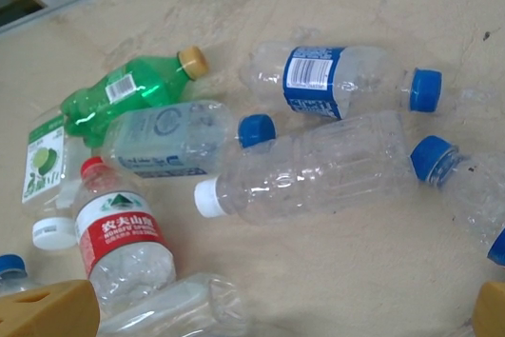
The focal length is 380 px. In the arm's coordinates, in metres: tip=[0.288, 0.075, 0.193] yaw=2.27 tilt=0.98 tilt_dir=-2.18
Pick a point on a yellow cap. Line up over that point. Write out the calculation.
Yellow cap: at (194, 63)
Where the gripper would land: (389, 331)
Offset right in the image ≈ -0.149 m
Offset up in the image ≈ 0.238 m
Image right, in the arm's axes = (cos(yaw), sin(yaw)) = (cos(2.27), sin(2.27)) = (-0.644, 0.765)
Image up, in the arm's axes = (-sin(yaw), cos(yaw)) = (-0.765, -0.644)
Move = offset right × image right + offset up × image up = -0.149 × (-0.644, 0.765) + 0.238 × (-0.765, -0.644) = (-0.086, -0.267) m
New position = tip + move = (0.288, 0.075) + (-0.086, -0.267) = (0.202, -0.192) m
Distance to move = √((-0.086)² + (-0.267)²) = 0.281 m
Lined up before moving (within 0.02 m)? 0.281 ≥ 0.02, so no
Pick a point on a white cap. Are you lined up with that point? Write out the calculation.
White cap: at (52, 232)
Where the gripper would land: (389, 331)
Offset right in the image ≈ -0.296 m
Offset up in the image ≈ 0.087 m
Image right, in the arm's axes = (cos(yaw), sin(yaw)) = (cos(2.27), sin(2.27)) = (-0.644, 0.765)
Image up, in the arm's axes = (-sin(yaw), cos(yaw)) = (-0.765, -0.644)
Move = offset right × image right + offset up × image up = -0.296 × (-0.644, 0.765) + 0.087 × (-0.765, -0.644) = (0.124, -0.282) m
New position = tip + move = (0.288, 0.075) + (0.124, -0.282) = (0.412, -0.207) m
Distance to move = √(0.124² + (-0.282)²) = 0.308 m
Lined up (within 0.02 m)? 0.308 ≥ 0.02, so no
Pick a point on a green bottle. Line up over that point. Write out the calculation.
Green bottle: at (149, 80)
Where the gripper would land: (389, 331)
Offset right in the image ≈ -0.191 m
Offset up in the image ≈ 0.222 m
Image right, in the arm's axes = (cos(yaw), sin(yaw)) = (cos(2.27), sin(2.27)) = (-0.644, 0.765)
Image up, in the arm's axes = (-sin(yaw), cos(yaw)) = (-0.765, -0.644)
Move = offset right × image right + offset up × image up = -0.191 × (-0.644, 0.765) + 0.222 × (-0.765, -0.644) = (-0.047, -0.289) m
New position = tip + move = (0.288, 0.075) + (-0.047, -0.289) = (0.241, -0.214) m
Distance to move = √((-0.047)² + (-0.289)²) = 0.293 m
Lined up before moving (within 0.02 m)? 0.293 ≥ 0.02, so no
